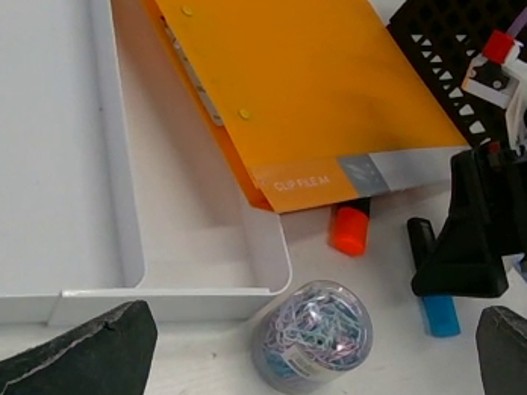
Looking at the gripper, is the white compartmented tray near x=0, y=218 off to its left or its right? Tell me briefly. My answer: left.
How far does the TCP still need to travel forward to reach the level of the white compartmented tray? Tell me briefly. 13.7 centimeters.
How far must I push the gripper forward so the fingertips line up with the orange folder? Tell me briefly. Looks like 28.4 centimeters.
